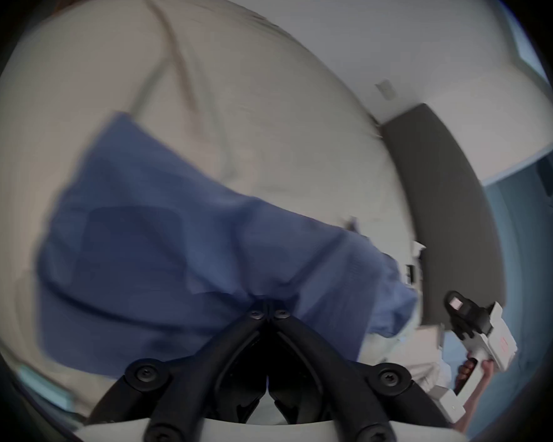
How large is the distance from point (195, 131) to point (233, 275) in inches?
5.06

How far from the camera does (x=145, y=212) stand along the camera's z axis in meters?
0.10

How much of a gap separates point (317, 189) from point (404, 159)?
3.802 ft

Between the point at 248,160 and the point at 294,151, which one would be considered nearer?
the point at 248,160

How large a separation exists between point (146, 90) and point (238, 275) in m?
0.19

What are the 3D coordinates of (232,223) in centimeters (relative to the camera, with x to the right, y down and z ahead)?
(-3.2, 0.2, 12.4)

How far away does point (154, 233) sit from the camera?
0.10 m

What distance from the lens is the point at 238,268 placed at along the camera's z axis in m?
0.12

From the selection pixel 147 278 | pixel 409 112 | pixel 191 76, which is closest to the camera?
pixel 147 278

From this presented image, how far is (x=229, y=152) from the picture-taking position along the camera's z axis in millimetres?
156

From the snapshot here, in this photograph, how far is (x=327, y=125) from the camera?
0.35 meters

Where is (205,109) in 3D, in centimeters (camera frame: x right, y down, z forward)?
(-7.3, -11.6, 15.2)

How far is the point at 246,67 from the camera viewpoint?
0.764ft

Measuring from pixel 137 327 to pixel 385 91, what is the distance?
1658 millimetres

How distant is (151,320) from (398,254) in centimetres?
57.8

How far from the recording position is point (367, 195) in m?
0.38

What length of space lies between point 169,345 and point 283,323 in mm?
83

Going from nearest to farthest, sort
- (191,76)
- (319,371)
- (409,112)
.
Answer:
(319,371), (191,76), (409,112)

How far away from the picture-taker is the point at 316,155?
267 millimetres

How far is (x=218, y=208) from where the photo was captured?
0.396ft

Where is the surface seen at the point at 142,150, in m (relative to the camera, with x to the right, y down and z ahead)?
(-0.099, -0.053, 0.101)

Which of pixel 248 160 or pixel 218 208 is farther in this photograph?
pixel 248 160
